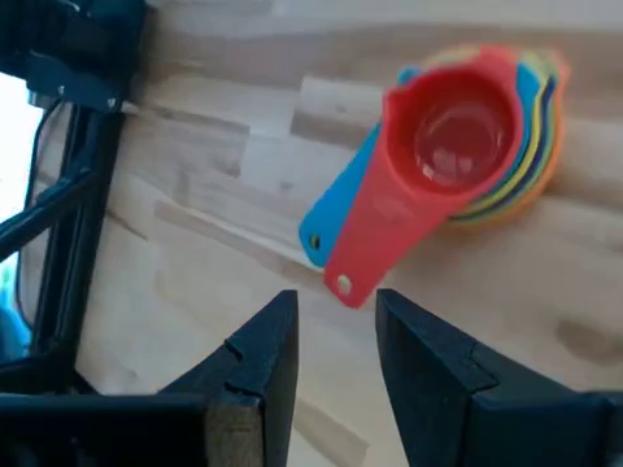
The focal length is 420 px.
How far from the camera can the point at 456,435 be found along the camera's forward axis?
64 millimetres

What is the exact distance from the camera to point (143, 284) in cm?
42.0

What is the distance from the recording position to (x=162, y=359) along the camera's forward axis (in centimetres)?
40.1

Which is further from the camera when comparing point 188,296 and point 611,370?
point 188,296

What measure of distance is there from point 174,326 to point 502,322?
285mm

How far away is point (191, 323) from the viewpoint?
0.379m

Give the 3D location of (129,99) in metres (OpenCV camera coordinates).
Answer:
(-0.191, -0.141, 0.435)

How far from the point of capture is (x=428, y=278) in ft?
0.859

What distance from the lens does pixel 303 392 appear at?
0.311 metres

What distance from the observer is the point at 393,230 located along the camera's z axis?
20.3 cm

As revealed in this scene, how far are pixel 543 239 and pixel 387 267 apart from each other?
90 mm

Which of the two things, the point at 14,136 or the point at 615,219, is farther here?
the point at 14,136

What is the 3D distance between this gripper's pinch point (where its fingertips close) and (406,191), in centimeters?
10.1

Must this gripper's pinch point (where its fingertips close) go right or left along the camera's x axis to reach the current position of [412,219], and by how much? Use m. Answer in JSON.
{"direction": "right", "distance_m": 0.039}

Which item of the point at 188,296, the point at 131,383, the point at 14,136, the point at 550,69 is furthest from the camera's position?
the point at 14,136

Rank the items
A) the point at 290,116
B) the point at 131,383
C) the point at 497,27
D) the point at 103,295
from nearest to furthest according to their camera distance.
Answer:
the point at 497,27
the point at 290,116
the point at 131,383
the point at 103,295

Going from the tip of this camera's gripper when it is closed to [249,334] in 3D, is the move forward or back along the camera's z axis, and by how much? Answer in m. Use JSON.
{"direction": "back", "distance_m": 0.032}

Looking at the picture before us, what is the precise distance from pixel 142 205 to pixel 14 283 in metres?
0.297

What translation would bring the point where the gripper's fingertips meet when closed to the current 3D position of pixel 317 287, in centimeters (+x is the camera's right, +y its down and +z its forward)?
(-0.4, 2.0, 19.6)

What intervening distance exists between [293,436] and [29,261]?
43.8cm

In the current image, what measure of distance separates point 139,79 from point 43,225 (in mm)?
177

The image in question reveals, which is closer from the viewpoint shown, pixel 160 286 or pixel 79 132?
pixel 160 286

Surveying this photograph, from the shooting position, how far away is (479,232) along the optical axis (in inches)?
9.67

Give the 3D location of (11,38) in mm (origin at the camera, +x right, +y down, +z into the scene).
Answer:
(-250, -163, 341)

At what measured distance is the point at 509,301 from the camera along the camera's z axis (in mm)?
236

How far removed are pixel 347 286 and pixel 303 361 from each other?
0.110 meters

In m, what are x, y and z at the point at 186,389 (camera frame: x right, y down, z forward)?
(-0.018, 0.022, 0.058)
